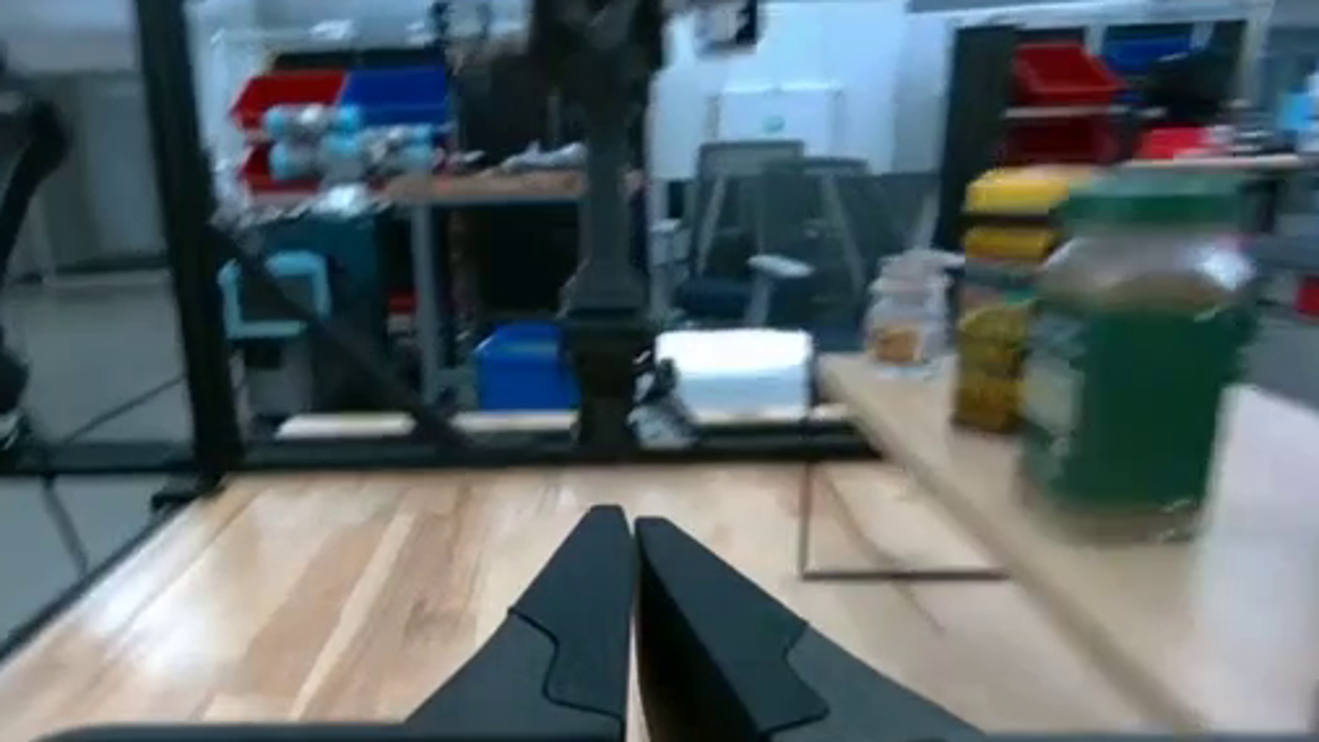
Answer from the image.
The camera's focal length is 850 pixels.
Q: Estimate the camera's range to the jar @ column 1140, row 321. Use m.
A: roughly 0.237 m
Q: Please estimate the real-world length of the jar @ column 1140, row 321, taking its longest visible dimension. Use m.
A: roughly 0.108 m
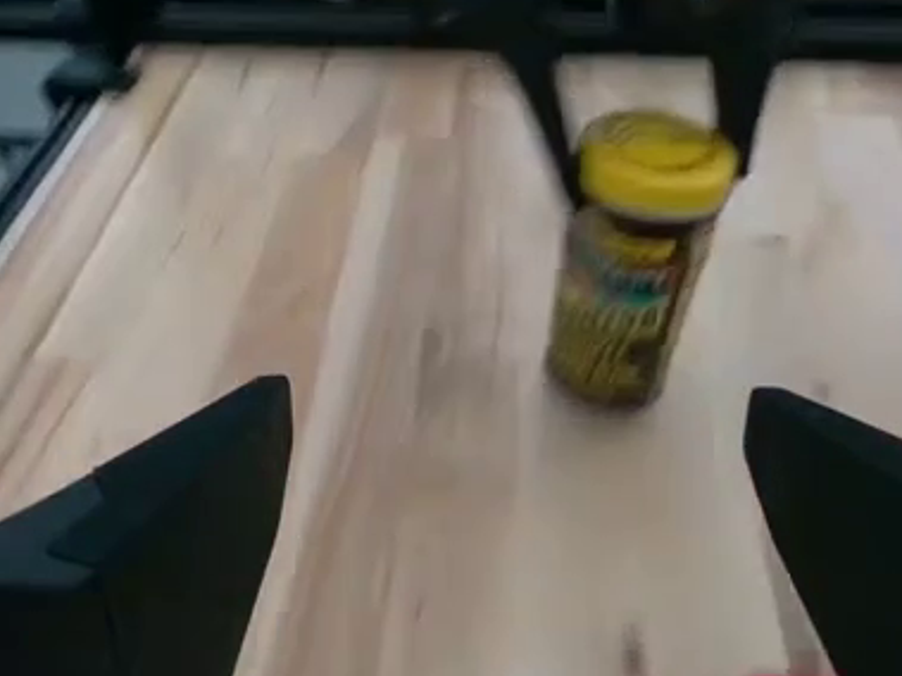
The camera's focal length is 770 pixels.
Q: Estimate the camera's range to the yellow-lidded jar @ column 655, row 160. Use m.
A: roughly 0.233 m
